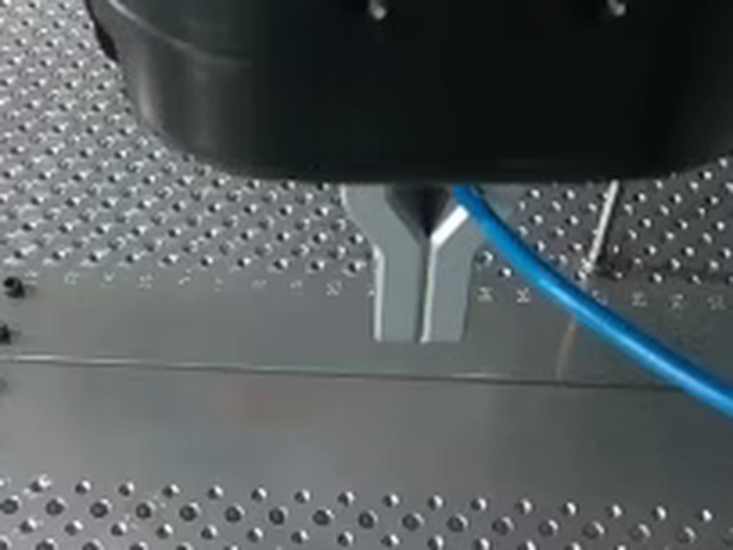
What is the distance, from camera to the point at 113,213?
0.603 meters

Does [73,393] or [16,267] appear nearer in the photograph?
[73,393]

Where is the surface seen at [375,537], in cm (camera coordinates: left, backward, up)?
(-0.4, -48.0, -11.5)

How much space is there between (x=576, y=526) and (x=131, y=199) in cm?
30.0

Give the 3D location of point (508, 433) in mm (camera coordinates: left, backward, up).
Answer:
(-67, -519, -75)

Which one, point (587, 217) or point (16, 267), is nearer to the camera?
point (16, 267)

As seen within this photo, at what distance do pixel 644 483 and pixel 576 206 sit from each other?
0.176 m

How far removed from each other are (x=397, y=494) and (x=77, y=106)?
1.061ft

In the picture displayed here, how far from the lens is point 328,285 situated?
1.886 feet

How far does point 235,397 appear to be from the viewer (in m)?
0.526

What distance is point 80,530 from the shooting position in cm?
47.8

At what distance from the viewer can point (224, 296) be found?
0.567 m

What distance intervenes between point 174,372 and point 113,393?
31 mm

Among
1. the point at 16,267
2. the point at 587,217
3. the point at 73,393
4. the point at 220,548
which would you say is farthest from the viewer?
the point at 587,217

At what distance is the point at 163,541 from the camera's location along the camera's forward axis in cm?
47.5

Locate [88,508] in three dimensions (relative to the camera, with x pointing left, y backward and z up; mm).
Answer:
(124, -484, -104)

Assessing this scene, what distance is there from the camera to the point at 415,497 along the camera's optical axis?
1.623ft

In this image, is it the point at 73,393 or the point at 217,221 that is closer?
the point at 73,393

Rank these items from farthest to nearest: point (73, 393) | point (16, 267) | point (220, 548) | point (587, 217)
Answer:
point (587, 217), point (16, 267), point (73, 393), point (220, 548)

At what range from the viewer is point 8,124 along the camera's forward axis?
0.648m

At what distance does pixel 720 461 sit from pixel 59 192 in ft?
1.239

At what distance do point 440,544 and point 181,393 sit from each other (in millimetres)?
144

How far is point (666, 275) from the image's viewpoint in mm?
587
